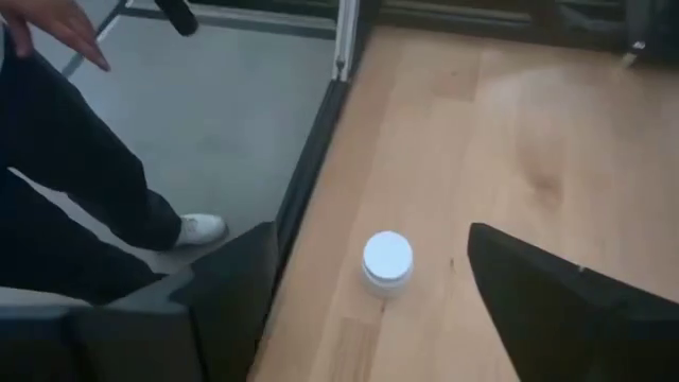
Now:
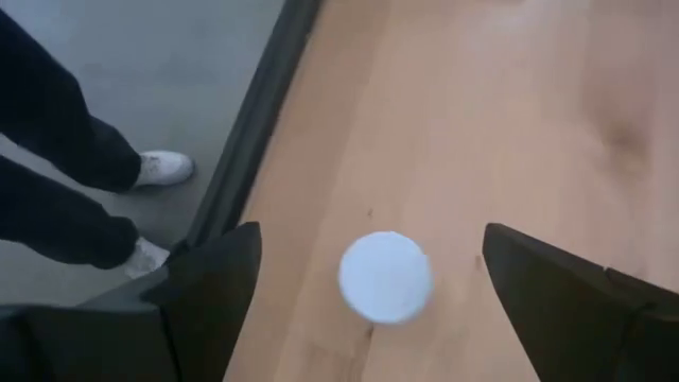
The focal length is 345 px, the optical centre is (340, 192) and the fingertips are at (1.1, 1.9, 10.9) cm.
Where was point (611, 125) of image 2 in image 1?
[536, 175]
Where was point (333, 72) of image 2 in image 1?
[354, 147]
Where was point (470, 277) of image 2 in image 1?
[446, 272]
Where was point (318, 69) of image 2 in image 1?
[344, 145]
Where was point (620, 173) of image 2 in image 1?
[542, 205]
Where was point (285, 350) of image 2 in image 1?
[327, 322]
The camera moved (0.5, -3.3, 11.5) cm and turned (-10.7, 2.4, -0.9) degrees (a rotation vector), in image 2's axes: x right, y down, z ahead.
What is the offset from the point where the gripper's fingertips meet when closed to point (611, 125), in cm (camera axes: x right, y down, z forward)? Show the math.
Match in image 1: (536, 175)
Lens distortion: small
Without the rotation = (536, 175) rotated by (10.7, -2.4, 0.9) degrees = (523, 113)
Disparity in x = 523 - 611 = -88 px
Pixels from centre = 523 - 340 = 183 px
Depth = (focal length · move right - pixels from centre · move ahead) / disparity = (345 · 0.5 - 183 · 11.5) / (-88) = (172.5 - 2104.5) / (-88) = -1932 / (-88) = 22.0 cm
Right of the camera ≈ 17.5 cm
Down from the camera ≈ -4.3 cm
Offset = (right, down, depth) - fingertips = (17.5, -4.3, 22.0) - (1.1, 1.9, 10.9) = (16.4, -6.2, 11.1) cm
Would closing now pinch that exact spot? no
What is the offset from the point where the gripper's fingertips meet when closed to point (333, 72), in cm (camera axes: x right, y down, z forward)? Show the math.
Match in image 1: (354, 147)
Lens distortion: small
Without the rotation = (354, 147) rotated by (10.7, -2.4, 0.9) degrees = (341, 79)
Disparity in x = 341 - 333 = 8 px, too small to triangulate
Estimated depth ≈ 23.3 cm
Right of the camera = (x - centre x) · depth / focal length = (333 - 340) · 23.3 / 345 = -0.5 cm
Down from the camera = (y - centre y) · depth / focal length = (72 - 192) · 23.3 / 345 = -8.1 cm
Offset = (right, down, depth) - fingertips = (-0.5, -8.1, 23.3) - (1.1, 1.9, 10.9) = (-1.6, -10.0, 12.4) cm
Would closing now pinch that exact spot? no
